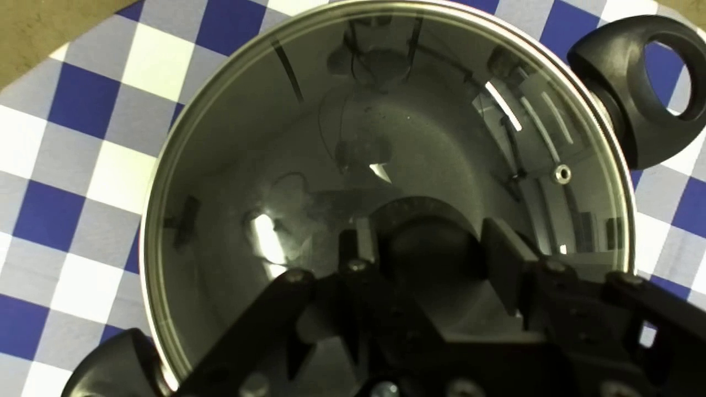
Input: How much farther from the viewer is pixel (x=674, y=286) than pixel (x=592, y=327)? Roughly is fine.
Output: 247 mm.
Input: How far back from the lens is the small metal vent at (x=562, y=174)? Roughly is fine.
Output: 232 mm.
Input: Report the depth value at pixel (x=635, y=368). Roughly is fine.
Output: 80 mm.
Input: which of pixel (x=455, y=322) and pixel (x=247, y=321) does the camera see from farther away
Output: Pixel (x=455, y=322).
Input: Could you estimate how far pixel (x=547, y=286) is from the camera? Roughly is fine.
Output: 112 mm.
